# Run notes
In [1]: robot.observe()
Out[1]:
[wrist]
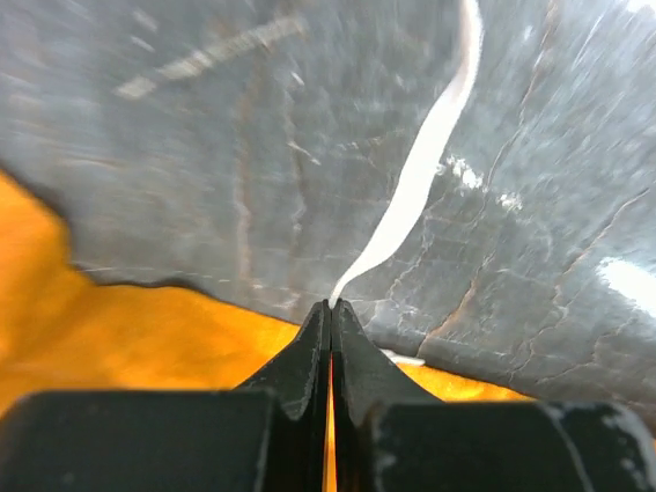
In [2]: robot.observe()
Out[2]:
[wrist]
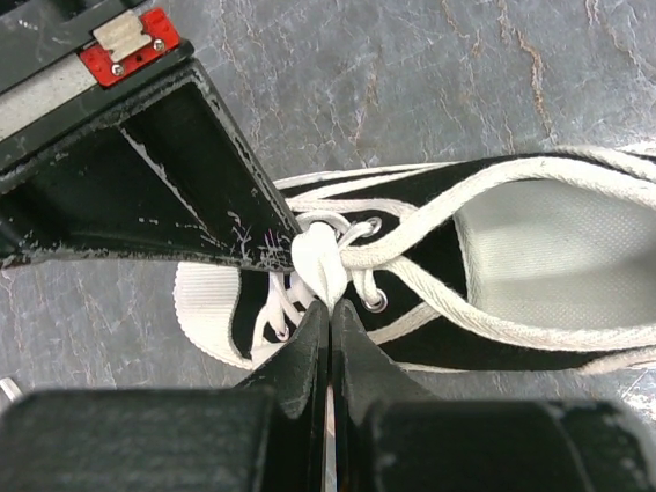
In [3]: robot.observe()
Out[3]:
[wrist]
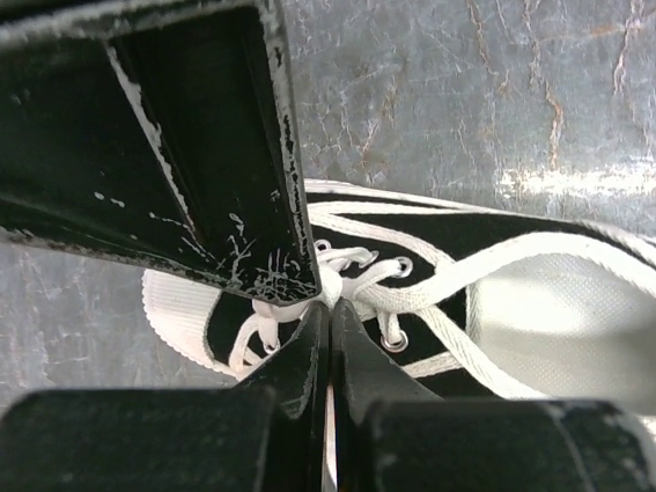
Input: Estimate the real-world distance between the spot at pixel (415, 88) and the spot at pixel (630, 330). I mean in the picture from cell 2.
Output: approximately 15.4 centimetres
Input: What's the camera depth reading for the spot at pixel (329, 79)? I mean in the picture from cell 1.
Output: approximately 15.1 centimetres
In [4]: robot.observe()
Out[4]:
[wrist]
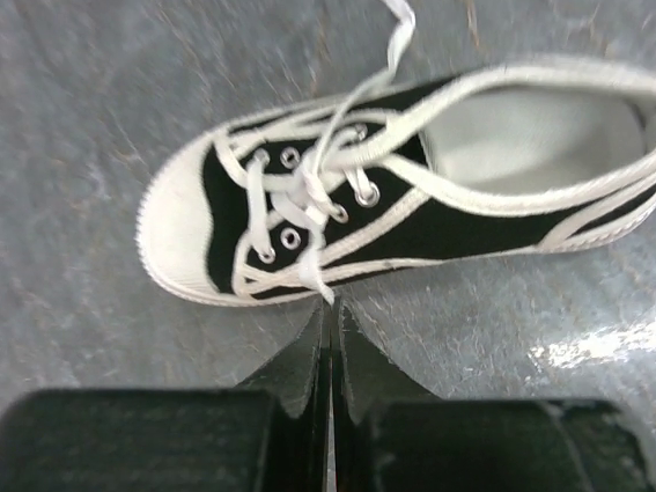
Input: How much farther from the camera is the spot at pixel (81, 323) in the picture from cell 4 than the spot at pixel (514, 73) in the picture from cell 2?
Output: 8.6 centimetres
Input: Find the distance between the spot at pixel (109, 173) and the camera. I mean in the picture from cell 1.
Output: approximately 17.4 centimetres
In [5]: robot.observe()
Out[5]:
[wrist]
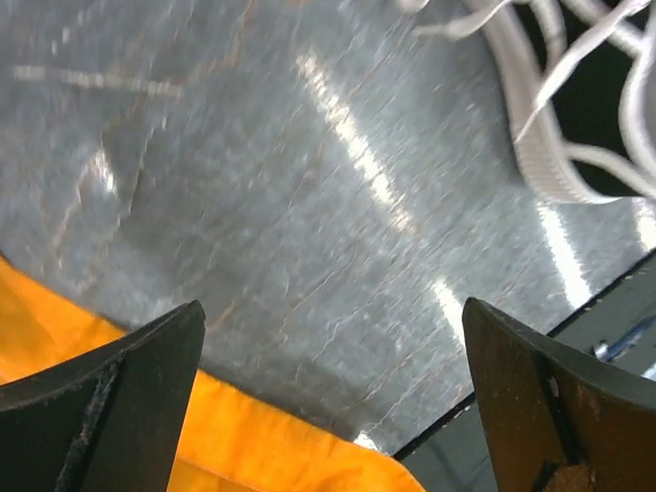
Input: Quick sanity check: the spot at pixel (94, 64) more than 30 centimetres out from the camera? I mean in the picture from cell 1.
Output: nope
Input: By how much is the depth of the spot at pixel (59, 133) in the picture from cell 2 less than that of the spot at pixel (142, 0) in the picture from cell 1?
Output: 4.5 centimetres
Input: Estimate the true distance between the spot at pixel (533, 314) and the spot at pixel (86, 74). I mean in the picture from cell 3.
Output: approximately 16.0 centimetres
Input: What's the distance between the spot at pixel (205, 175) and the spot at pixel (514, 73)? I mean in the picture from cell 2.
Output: approximately 14.9 centimetres
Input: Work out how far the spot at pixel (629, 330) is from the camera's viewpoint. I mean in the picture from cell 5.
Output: approximately 38.5 centimetres
